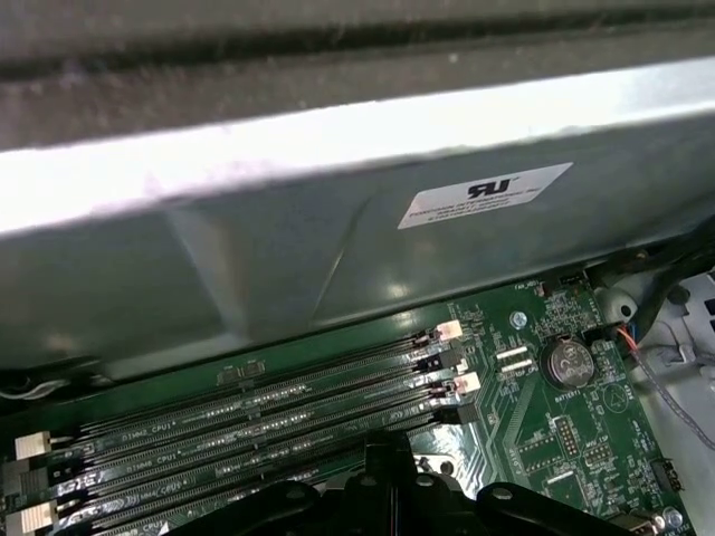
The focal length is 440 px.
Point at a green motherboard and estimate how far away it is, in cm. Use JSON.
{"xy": [158, 451], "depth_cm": 15.2}
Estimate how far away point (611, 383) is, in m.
0.194
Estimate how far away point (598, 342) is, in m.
0.199
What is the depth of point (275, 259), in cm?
8.3
